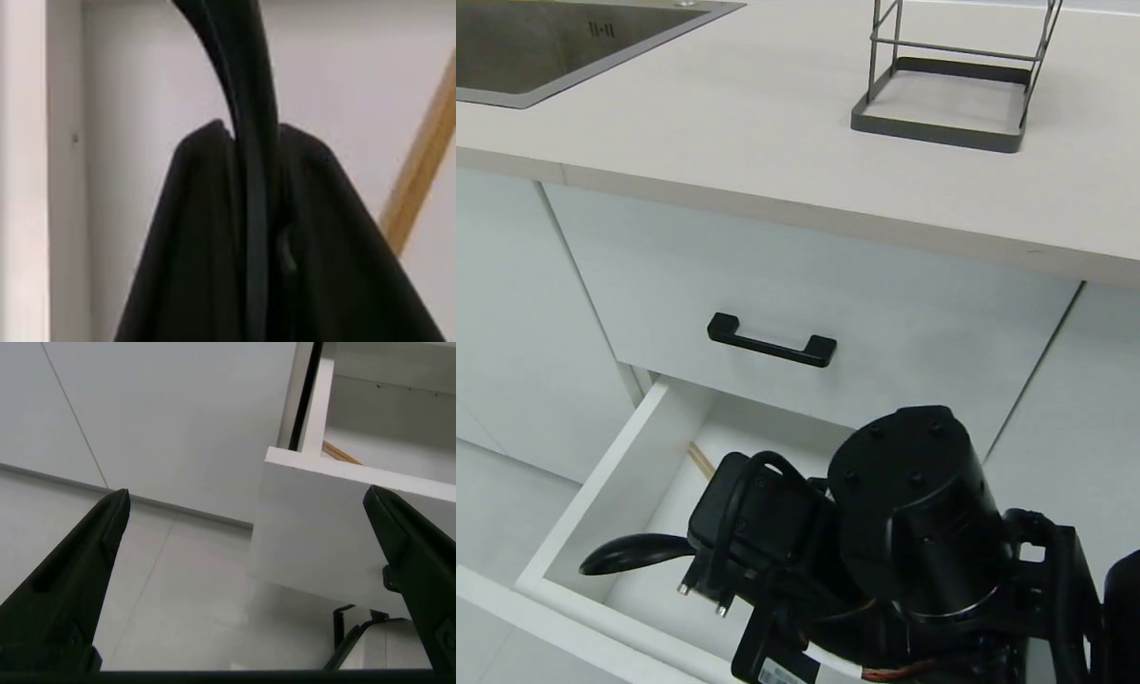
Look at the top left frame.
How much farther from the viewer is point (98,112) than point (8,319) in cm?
15.5 centimeters

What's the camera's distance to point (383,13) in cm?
36.4 centimeters

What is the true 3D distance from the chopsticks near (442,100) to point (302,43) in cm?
6.9 centimeters

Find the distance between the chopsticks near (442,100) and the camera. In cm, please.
35.0 centimeters

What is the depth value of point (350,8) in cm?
36.6 centimeters

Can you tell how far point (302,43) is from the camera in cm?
36.2 centimeters

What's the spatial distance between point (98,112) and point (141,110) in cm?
1.9 centimeters

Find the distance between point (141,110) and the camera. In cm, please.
34.0 centimeters

